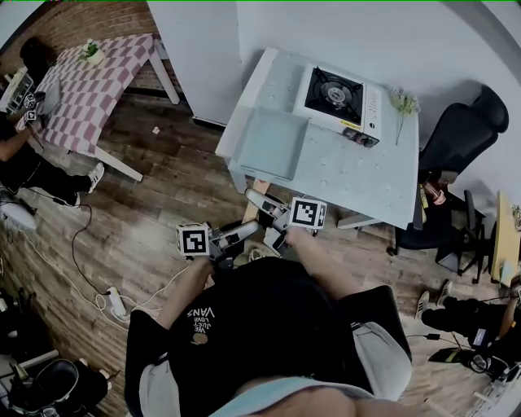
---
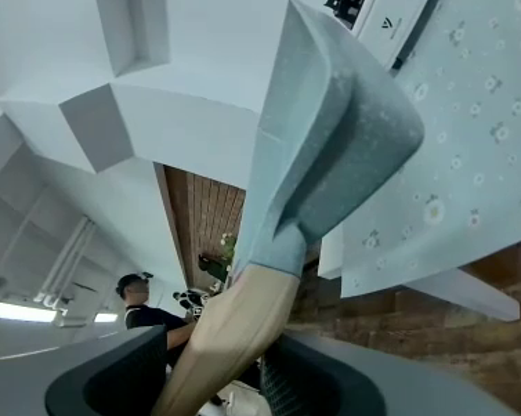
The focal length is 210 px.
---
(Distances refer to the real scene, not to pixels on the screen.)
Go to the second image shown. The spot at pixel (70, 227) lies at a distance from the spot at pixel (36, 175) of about 1.00 m.
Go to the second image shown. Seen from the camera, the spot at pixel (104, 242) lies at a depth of 2.92 m.
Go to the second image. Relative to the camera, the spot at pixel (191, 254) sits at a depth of 2.58 m.
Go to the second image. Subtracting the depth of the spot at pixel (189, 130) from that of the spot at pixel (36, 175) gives 0.69 m.
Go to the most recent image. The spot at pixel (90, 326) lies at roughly 2.89 m from the camera.
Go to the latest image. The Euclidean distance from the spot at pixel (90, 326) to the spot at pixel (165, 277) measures 1.96 m.
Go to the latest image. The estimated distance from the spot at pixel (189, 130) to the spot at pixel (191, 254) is 2.17 m.
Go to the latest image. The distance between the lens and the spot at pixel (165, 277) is 4.10 m.
